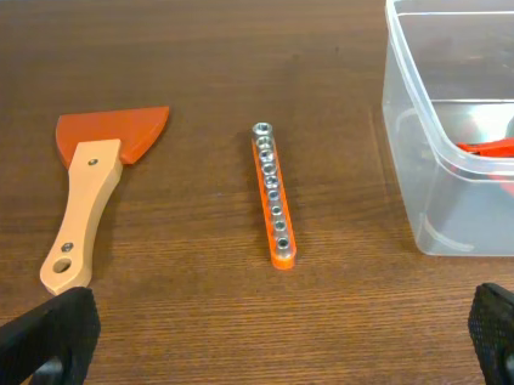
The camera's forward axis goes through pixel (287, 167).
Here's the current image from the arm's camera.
Tell me where the pale wooden handle is, measured from the fingertips: x, y, z in inches, camera axes x right, y down, z forward. -> (-5.6, -1.4, 7.8)
In inches, how far is the wooden-handled orange scraper from the fingertips along x, y and z, given camera axes x right, y down, z forward? Positive values mean it lies in that axis's positive direction from the fingertips. -> (-5.7, -2.2, 8.7)
